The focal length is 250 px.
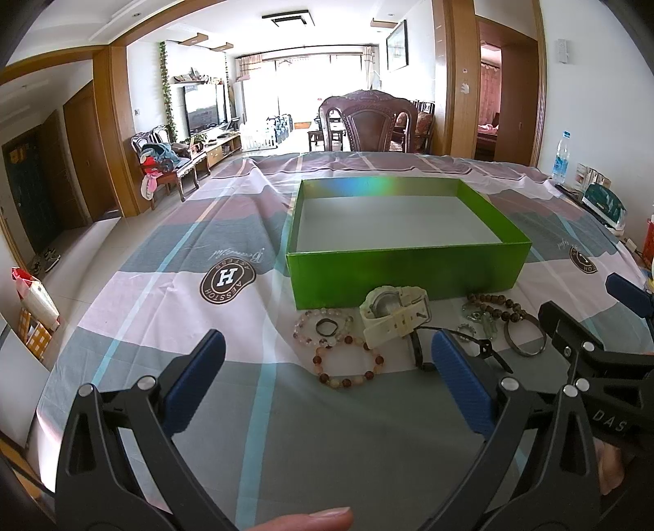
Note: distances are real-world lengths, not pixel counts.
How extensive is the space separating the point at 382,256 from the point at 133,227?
3.074 meters

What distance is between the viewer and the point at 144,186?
7.607 feet

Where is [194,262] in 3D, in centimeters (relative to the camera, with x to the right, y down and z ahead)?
(-20.0, 0.6, 34.1)

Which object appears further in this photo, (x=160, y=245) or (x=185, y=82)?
(x=185, y=82)

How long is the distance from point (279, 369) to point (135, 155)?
335.9 cm

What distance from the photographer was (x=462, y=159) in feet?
2.538

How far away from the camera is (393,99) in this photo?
0.941 m

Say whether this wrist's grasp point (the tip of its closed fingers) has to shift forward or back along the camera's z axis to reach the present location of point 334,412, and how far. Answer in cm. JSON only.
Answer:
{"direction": "forward", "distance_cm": 4.1}

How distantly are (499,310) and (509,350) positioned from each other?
1.83 inches

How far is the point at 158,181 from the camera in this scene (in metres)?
2.396

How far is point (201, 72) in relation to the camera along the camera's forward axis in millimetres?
3210

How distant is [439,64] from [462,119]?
615 millimetres

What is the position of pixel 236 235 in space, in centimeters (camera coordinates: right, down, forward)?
(-14.8, -3.9, 39.3)

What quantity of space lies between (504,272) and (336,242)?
229mm

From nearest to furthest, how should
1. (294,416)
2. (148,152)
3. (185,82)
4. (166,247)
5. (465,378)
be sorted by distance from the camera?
(465,378) → (294,416) → (166,247) → (148,152) → (185,82)

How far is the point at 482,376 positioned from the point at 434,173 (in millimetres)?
670

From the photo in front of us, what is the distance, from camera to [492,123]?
442.4 cm

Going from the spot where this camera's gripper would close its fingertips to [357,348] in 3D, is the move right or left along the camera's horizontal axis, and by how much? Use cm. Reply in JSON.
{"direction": "right", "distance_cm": 2.8}

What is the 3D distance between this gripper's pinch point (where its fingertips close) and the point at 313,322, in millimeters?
122

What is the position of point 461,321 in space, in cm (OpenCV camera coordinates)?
(14.3, 6.6, 23.6)

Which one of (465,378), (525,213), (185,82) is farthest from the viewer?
(185,82)

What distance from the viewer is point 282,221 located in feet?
1.370

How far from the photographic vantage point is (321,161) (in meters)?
0.724

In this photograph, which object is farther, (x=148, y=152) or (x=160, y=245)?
(x=148, y=152)

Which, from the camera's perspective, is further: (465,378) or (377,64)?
(377,64)

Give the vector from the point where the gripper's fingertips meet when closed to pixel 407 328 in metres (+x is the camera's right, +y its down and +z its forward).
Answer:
(0.064, 0.021, 0.059)

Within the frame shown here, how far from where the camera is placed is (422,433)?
5.87 inches
